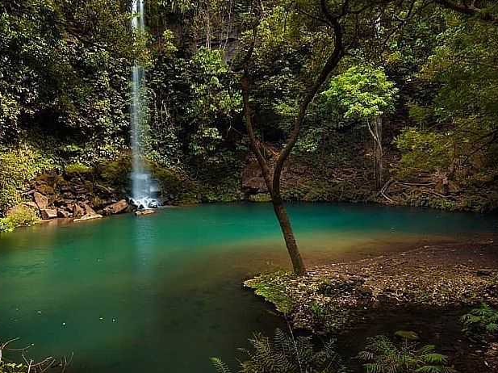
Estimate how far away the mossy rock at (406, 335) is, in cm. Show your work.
Edges: (394, 333), (418, 336)
Real size ≈ 25.9 cm
Size in the image = √((418 - 394)² + (336 - 333)²) = 24 px
Focal length ≈ 390 px
Depth = focal length × real size / size in the image = 390 × 25.9 / 24 = 420.9 cm
